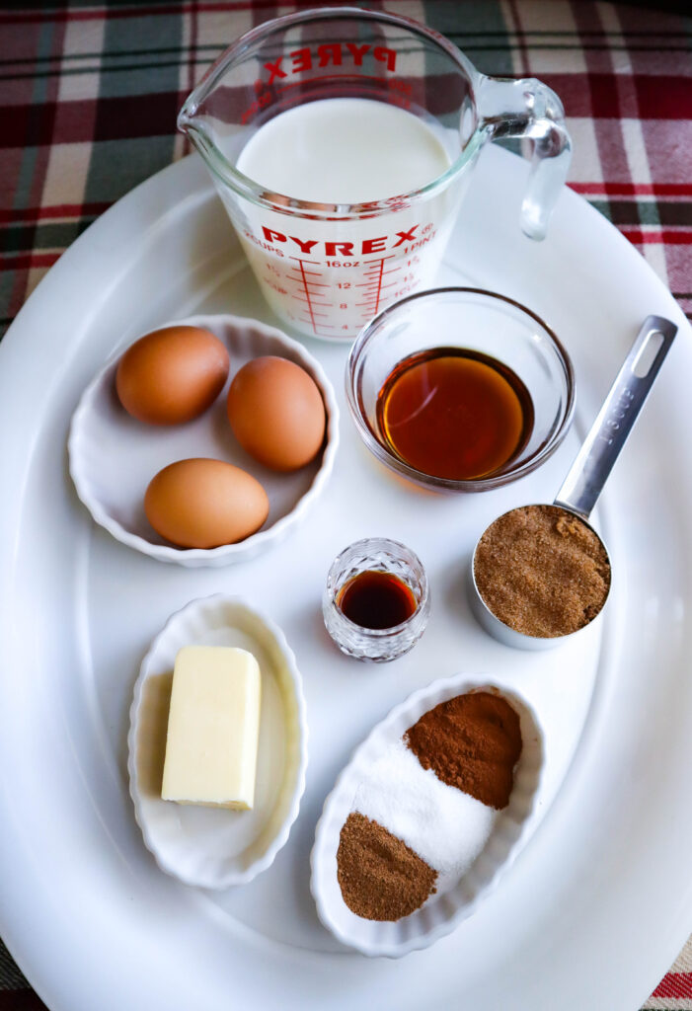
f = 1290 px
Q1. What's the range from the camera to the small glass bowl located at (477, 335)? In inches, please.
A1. 24.0

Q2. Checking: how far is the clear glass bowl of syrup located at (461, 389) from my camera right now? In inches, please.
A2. 23.7

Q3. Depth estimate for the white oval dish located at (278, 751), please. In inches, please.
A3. 21.3

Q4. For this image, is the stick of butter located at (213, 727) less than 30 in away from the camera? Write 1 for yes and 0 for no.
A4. 1

